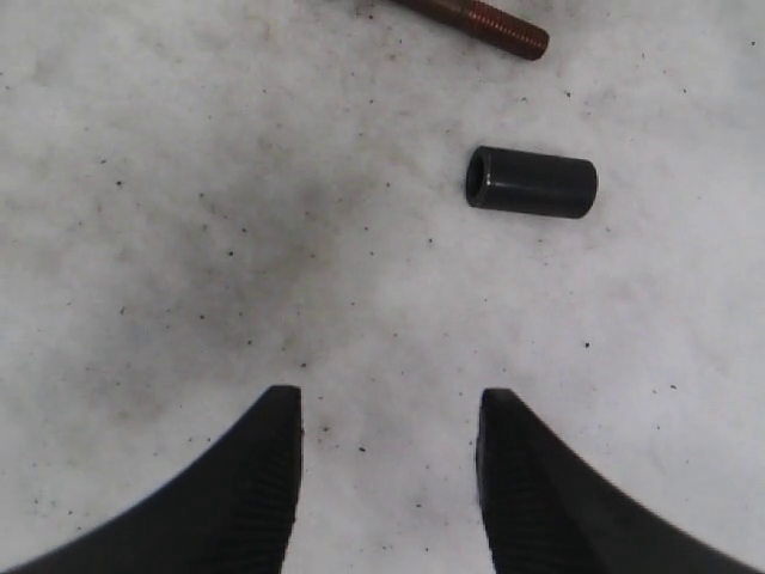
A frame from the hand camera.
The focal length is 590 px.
> What is the longest dimension of the black sleeve at <532, 182>? Reply in plain English.
Tip to tip, the black sleeve at <532, 182> measures about 3.7 centimetres.
> How wide should I open the fingers to get around the black sleeve at <532, 182>? Reply in plain English.
The breadth of the black sleeve at <532, 182> is about 1.7 centimetres.
> Estimate the camera's range to the black sleeve at <532, 182>. Reply in plain English.
From the viewpoint of this photo, the black sleeve at <532, 182> is 16.4 centimetres away.
